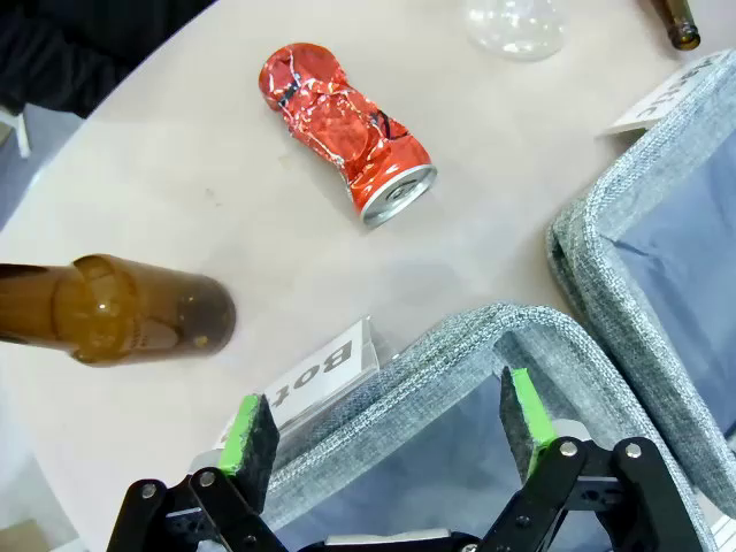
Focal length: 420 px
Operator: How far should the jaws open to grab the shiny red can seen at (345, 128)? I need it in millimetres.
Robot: 44 mm
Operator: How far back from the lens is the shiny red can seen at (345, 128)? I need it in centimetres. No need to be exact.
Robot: 22 cm
